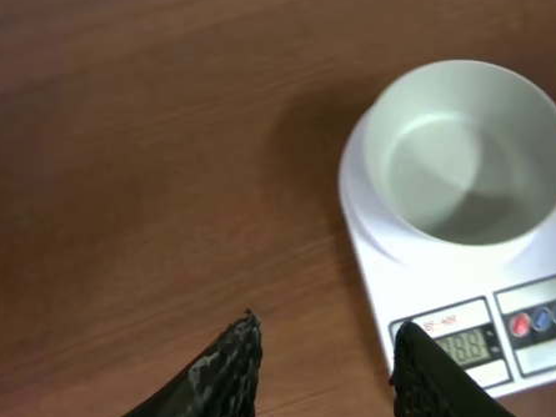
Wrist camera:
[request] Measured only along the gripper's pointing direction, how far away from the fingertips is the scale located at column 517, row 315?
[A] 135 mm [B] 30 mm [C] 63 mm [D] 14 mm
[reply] A
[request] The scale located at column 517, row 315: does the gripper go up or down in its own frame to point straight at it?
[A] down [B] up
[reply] A
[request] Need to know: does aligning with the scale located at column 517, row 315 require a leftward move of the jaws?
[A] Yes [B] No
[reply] B
